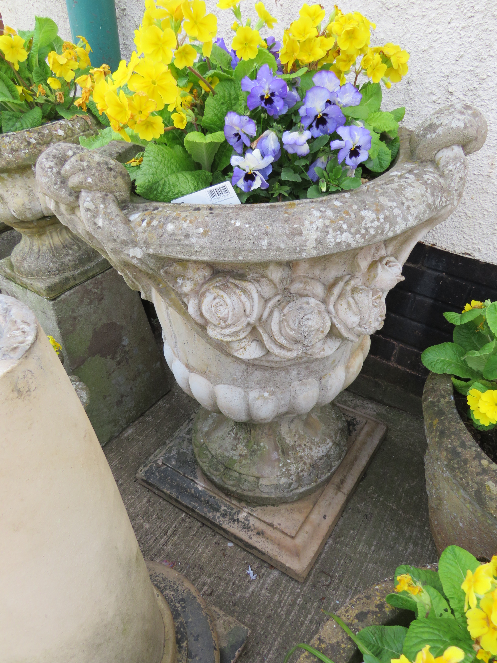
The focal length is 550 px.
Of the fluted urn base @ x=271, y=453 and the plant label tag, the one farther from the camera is the fluted urn base.
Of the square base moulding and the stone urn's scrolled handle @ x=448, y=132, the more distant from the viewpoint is the square base moulding.
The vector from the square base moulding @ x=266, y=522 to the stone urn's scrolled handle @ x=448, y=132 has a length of 27 inches.
